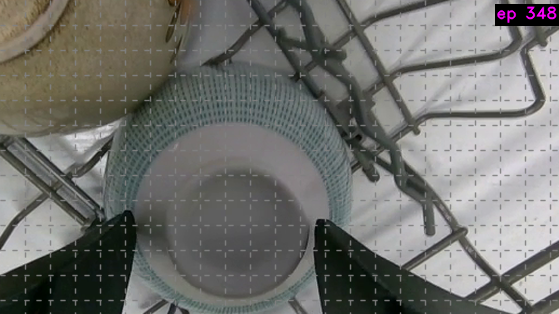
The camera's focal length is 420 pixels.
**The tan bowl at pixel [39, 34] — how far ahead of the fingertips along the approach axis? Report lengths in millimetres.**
10

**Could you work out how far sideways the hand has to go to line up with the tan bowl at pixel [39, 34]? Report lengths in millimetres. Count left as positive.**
44

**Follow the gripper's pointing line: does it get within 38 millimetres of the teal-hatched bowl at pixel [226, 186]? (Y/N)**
Y

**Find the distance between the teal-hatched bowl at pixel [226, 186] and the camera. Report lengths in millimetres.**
139

